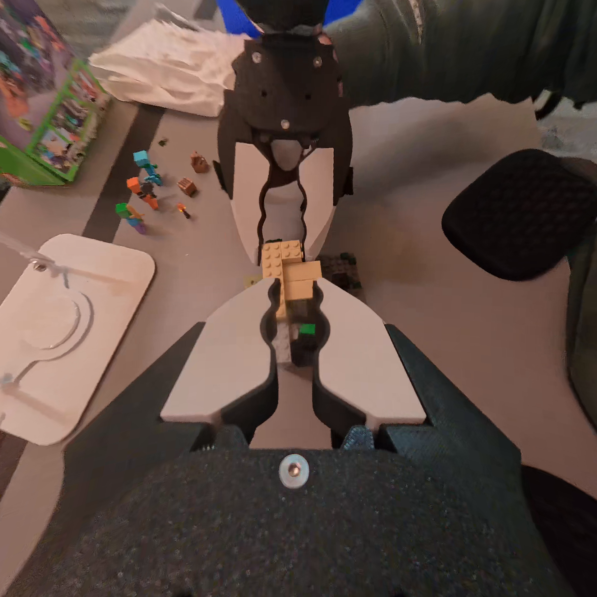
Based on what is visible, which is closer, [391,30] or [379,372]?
[379,372]

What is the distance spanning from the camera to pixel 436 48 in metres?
0.22

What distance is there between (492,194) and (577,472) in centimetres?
29.4

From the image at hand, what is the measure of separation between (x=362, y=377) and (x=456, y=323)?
254 mm

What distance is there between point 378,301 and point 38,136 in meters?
0.48

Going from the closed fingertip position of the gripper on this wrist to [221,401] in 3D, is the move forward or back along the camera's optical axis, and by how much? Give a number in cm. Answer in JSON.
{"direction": "back", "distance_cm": 7.8}

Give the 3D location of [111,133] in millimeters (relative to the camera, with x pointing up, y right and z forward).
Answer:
(266, -301, 404)

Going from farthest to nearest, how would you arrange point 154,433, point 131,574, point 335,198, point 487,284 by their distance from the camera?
point 487,284 > point 335,198 > point 154,433 > point 131,574

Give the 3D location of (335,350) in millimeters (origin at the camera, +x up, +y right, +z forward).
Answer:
(-17, 12, 82)

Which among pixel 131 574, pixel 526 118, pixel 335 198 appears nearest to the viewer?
pixel 131 574

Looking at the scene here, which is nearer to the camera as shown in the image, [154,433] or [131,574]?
[131,574]

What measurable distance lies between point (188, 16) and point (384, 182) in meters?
0.58

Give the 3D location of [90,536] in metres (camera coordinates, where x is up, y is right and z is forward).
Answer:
(-0.038, -0.034, 0.040)

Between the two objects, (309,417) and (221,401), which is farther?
(309,417)

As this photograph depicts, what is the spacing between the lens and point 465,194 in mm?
309

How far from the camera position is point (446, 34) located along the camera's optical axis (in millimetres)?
218

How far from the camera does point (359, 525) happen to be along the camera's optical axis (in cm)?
4.2

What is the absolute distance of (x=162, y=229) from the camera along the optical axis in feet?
1.11

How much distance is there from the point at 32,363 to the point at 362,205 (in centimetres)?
43.2

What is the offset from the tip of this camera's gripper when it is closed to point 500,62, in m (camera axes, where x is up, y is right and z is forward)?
(0.213, 0.192, 0.092)

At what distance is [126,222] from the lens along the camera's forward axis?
1.131ft

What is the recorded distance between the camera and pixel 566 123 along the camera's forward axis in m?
1.26

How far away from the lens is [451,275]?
29.4 centimetres

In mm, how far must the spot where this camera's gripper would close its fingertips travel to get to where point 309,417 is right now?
168

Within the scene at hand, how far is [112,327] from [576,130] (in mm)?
2056

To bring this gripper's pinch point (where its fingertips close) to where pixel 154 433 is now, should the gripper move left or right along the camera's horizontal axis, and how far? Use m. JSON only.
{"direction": "left", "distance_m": 0.032}

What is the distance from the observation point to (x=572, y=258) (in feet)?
0.95
